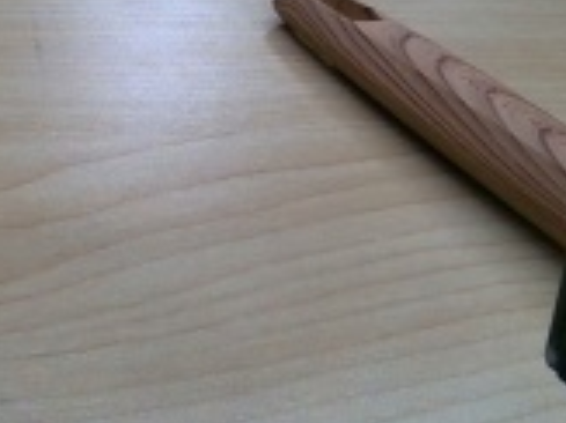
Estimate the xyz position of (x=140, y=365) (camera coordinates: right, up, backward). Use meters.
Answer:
(-0.025, -0.028, -0.132)

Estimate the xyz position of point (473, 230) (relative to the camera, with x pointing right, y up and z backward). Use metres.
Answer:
(0.039, -0.004, -0.177)

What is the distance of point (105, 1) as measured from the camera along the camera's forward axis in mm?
206

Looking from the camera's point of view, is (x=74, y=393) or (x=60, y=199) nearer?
(x=74, y=393)

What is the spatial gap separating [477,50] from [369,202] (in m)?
0.08

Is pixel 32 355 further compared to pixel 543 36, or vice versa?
pixel 543 36

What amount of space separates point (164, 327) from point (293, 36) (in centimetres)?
10.5

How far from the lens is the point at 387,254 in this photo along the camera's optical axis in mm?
166

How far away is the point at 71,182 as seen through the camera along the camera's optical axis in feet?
0.52

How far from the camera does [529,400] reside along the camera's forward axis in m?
0.15

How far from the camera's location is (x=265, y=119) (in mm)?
187

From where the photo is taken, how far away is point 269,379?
13.8 centimetres

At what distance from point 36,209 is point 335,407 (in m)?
0.07

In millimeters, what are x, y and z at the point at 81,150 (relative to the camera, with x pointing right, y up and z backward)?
(-45, 14, -164)

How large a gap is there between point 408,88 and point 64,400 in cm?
11.0

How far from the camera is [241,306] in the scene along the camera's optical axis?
0.482 ft

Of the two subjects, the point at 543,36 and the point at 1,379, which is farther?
the point at 543,36

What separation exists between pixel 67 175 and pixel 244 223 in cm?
3.9

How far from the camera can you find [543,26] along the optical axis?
245mm

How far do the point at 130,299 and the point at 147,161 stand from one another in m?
0.04

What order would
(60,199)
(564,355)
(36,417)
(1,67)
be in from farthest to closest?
(1,67)
(60,199)
(36,417)
(564,355)

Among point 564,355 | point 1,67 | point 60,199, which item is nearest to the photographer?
point 564,355

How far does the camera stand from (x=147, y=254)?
0.491ft
